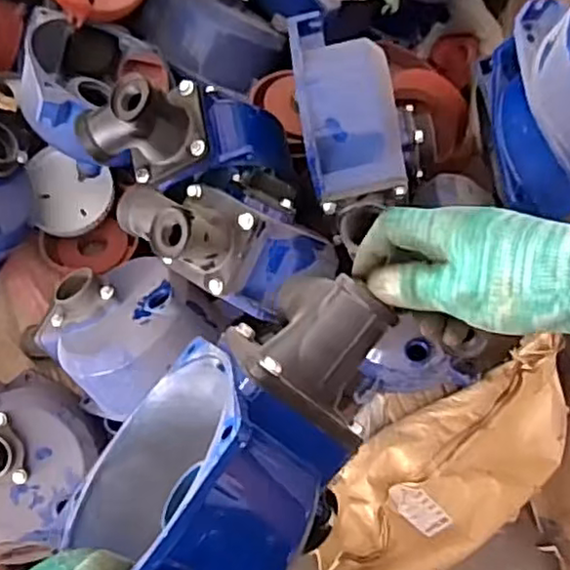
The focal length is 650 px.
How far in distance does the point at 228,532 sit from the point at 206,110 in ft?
1.778

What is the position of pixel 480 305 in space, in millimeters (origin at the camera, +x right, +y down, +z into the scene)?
(110, 14, 378)

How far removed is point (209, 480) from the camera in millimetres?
364

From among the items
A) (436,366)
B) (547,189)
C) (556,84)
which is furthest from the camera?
(436,366)

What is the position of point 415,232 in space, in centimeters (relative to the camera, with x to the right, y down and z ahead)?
(7.9, -3.0, 41.7)

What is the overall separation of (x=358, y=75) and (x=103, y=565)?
591mm

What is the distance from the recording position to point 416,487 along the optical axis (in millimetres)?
870

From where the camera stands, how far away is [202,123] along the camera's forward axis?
29.91 inches

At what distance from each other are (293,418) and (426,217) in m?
0.150

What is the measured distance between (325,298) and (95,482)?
259mm

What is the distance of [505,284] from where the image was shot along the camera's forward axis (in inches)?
14.54

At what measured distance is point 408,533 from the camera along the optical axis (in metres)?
0.889

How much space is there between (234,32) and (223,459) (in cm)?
80.4

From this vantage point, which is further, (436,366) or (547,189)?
(436,366)

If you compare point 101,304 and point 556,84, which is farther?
point 101,304

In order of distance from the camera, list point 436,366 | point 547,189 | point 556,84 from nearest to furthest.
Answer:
point 556,84 → point 547,189 → point 436,366

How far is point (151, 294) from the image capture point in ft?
2.466

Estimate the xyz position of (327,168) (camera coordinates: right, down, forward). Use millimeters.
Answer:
(45, -123, 747)

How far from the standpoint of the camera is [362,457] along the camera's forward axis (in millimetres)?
919

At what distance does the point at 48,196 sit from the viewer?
3.250 feet

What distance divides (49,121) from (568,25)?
1.901ft

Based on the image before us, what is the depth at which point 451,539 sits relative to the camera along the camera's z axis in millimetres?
850
